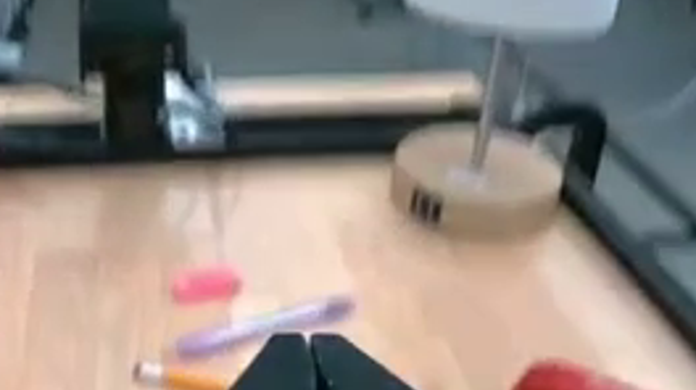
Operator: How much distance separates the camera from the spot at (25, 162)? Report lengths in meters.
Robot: 0.73m.
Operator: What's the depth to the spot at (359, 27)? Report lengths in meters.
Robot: 3.62m.
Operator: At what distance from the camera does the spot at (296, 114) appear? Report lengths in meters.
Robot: 0.84m.
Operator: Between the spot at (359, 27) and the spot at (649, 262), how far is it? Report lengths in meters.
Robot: 3.05m.
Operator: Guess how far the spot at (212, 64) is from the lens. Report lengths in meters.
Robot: 3.17m.
